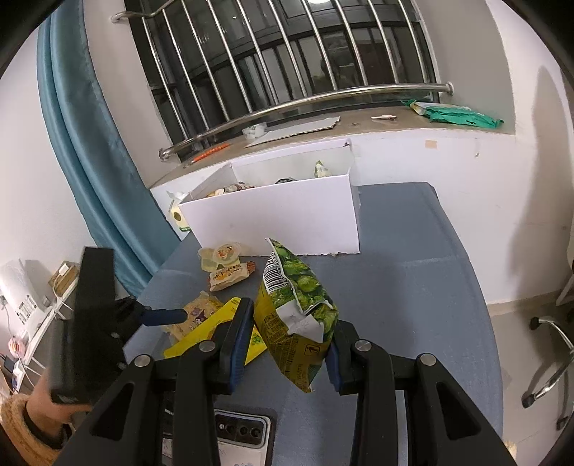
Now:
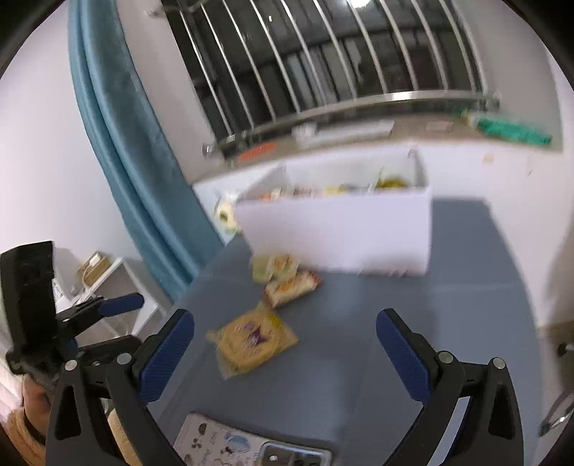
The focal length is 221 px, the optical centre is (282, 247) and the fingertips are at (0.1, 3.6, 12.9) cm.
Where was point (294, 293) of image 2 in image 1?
[230, 278]
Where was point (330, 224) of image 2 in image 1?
[262, 213]
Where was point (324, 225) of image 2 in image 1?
[257, 214]
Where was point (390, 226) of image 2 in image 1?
[316, 210]
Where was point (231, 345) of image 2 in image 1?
[181, 329]
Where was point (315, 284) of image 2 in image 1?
[250, 269]
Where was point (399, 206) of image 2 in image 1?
[325, 192]
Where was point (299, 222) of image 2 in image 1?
[237, 214]
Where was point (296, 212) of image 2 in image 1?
[233, 205]
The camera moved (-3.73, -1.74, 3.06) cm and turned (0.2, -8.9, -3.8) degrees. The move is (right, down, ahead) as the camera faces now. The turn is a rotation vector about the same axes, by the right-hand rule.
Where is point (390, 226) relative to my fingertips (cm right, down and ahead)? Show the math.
Same point in image 1: (316, 210)
Lens distortion: too large to triangulate
Depth by eye ~ 22.9 cm
Right of the camera ~ 12.2 cm
Down from the camera ~ -2.3 cm
Offset = (right, down, depth) - fingertips = (12.2, -2.3, 22.9) - (0.1, 3.6, 12.9) = (12.1, -5.9, 10.0) cm
Would the fingertips close on that exact spot? no
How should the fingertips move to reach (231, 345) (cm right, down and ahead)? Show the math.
Same point in image 1: (181, 329)
Lens distortion: noticeable, but triangulation still works here
Without the rotation = (181, 329) rotated by (-0.2, 8.9, 3.8) degrees = (215, 320)
Disparity in y = 320 - 345 = -25 px
Pixels from centre = 320 - 247 = 73 px
Depth = (focal length * move down - pixels from centre * move ahead) / disparity = (221 * (-1.74) - 73 * 3.06) / (-25) = (-384.54 - 223.38) / (-25) = -607.92 / (-25) = 24.3 cm
Right of the camera ~ -6.1 cm
Down from the camera ~ 11.8 cm
Offset = (right, down, depth) - fingertips = (-6.1, 11.8, 24.3) - (0.1, 3.6, 12.9) = (-6.2, 8.2, 11.4) cm
Would the fingertips close on that exact spot? no
